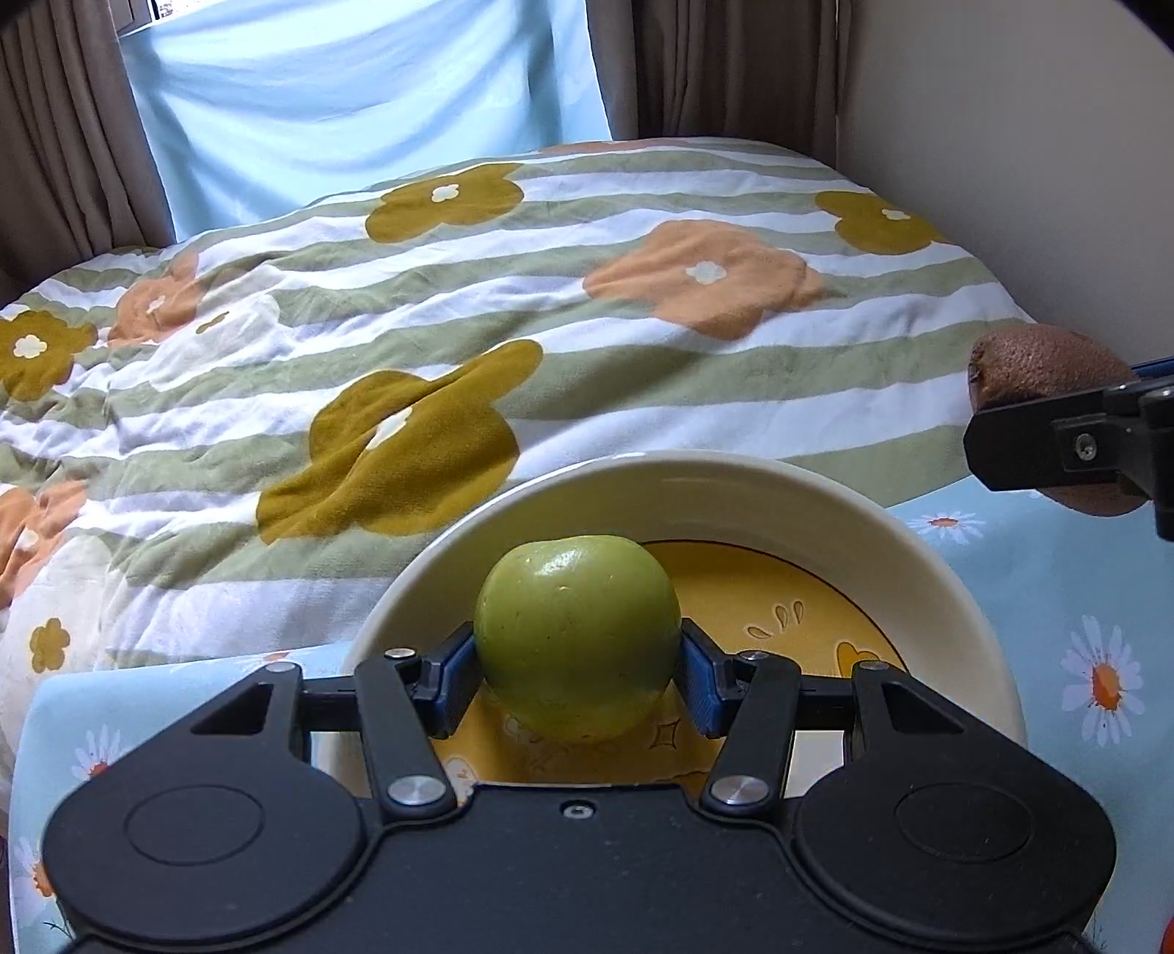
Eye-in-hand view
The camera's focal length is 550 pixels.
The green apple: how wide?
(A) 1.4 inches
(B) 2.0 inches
B

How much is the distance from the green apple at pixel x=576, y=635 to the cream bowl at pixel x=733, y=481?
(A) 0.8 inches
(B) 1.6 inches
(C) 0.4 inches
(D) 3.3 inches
D

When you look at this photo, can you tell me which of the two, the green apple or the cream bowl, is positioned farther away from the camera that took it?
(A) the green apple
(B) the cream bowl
B

